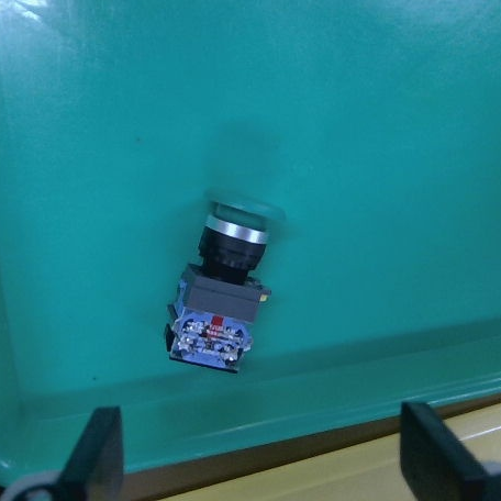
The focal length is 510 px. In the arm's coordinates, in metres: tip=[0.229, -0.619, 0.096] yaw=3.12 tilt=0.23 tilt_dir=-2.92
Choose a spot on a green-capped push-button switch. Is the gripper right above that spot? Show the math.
Green-capped push-button switch: at (224, 292)
Spot straight below the gripper: (218, 366)
Offset right in the image ≈ 0.003 m
Offset up in the image ≈ 0.031 m
Image right, in the arm's axes = (cos(yaw), sin(yaw)) = (cos(3.12), sin(3.12)) = (-1.000, 0.022)
Image up, in the arm's axes = (-sin(yaw), cos(yaw)) = (-0.022, -1.000)
Move = offset right × image right + offset up × image up = 0.003 × (-1.000, 0.022) + 0.031 × (-0.022, -1.000) = (-0.004, -0.031) m
Goal = tip + move = (0.229, -0.619) + (-0.004, -0.031) = (0.225, -0.650) m
Distance to move = √((-0.004)² + (-0.031)²) = 0.031 m
Lined up (within 0.02 m)? 0.031 ≥ 0.02, so no
